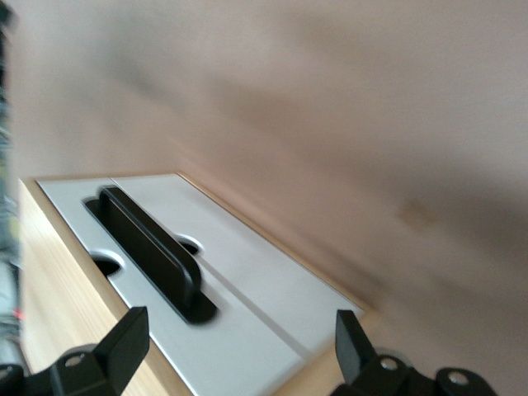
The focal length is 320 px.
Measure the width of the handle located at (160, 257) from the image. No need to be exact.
4 cm
